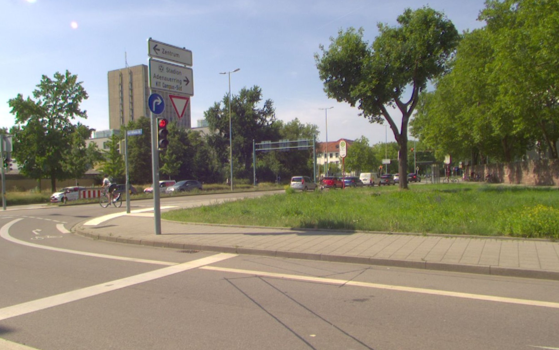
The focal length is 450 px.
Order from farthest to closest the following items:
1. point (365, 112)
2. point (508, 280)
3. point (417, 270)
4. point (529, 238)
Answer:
point (365, 112) > point (529, 238) > point (417, 270) > point (508, 280)

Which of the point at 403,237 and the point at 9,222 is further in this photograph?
the point at 9,222

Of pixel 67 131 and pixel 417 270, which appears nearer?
pixel 417 270

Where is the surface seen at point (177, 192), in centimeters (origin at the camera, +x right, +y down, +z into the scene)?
(-910, 145, 3862)

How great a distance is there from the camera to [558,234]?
9.91 m

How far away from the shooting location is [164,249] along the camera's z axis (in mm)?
10352

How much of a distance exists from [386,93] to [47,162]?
130 ft

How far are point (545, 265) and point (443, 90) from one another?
148 ft

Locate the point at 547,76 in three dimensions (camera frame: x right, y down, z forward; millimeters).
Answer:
(18301, -6433, 32717)

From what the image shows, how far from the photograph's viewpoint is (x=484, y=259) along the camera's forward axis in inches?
331

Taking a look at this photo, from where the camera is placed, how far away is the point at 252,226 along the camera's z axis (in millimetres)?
13252

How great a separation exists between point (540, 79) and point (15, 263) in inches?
1376

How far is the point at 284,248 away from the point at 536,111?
1450 inches

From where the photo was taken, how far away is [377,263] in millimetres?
8543

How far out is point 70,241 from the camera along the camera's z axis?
11861 millimetres

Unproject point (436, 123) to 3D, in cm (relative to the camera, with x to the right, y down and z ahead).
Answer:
(1804, -566, 5377)

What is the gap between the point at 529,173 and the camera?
46.1 meters

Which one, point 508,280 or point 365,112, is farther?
point 365,112

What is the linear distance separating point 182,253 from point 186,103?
4.86 m

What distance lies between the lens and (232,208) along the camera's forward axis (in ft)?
56.8

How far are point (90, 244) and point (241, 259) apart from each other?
4706mm

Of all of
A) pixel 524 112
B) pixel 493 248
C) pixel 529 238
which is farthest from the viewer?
pixel 524 112

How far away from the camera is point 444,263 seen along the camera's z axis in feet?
26.6
